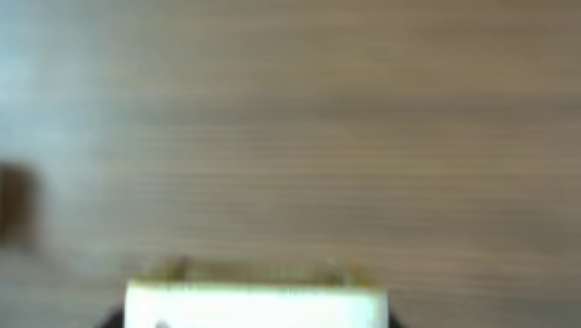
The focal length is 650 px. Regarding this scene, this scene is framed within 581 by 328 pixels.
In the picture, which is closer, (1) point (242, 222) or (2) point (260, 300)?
(2) point (260, 300)

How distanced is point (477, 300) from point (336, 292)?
0.135m

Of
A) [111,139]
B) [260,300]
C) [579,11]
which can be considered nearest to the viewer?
[260,300]

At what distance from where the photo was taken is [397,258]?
7.91 inches

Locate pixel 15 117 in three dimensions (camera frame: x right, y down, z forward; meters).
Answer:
(-0.095, -0.016, 0.219)

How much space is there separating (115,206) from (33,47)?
62 millimetres

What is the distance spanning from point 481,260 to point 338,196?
4.5 centimetres

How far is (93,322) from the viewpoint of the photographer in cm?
21.6

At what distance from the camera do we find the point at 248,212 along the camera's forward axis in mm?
207

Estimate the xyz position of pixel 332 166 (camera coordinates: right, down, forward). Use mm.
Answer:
(13, 0, 203)

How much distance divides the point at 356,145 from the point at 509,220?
0.049m

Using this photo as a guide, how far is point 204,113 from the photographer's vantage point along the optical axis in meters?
0.209

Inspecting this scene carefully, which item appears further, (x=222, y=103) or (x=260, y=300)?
(x=222, y=103)

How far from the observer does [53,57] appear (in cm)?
21.6

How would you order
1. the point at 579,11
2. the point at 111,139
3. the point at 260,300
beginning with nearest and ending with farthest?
the point at 260,300, the point at 579,11, the point at 111,139

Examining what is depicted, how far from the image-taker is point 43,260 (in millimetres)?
218

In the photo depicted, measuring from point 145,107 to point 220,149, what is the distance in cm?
2.9

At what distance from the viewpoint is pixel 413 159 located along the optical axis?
0.654 ft

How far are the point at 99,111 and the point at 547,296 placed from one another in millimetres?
149

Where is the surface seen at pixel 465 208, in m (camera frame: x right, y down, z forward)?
(0.051, 0.013, 0.198)

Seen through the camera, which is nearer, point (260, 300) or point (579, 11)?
point (260, 300)

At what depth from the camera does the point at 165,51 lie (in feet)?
0.690

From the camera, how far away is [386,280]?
202mm
